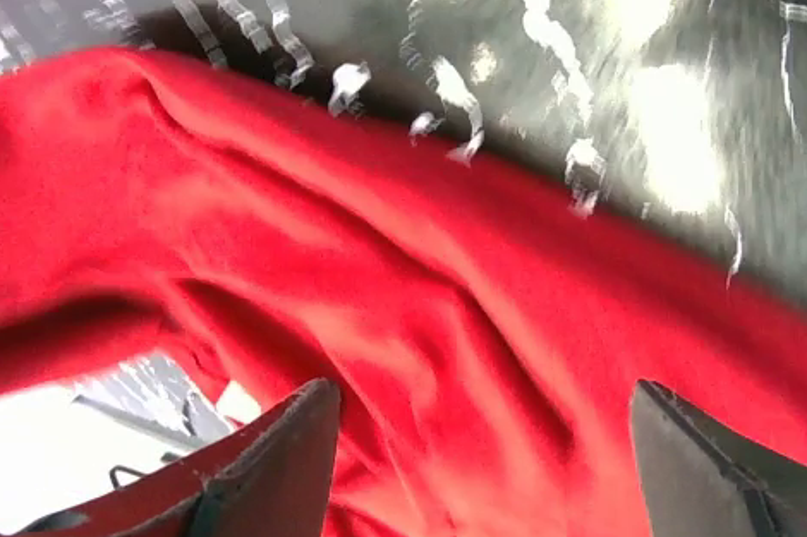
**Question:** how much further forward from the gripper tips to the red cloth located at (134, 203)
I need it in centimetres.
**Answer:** 11.8

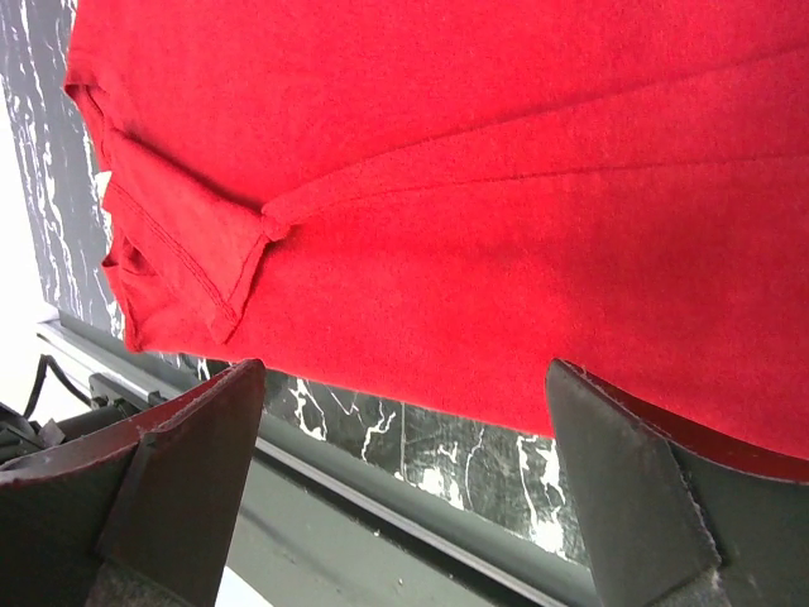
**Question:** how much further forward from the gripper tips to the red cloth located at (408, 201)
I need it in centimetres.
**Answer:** 9.1

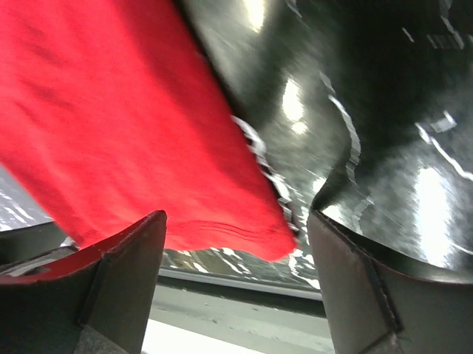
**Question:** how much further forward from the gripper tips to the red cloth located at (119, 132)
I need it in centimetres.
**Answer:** 4.3

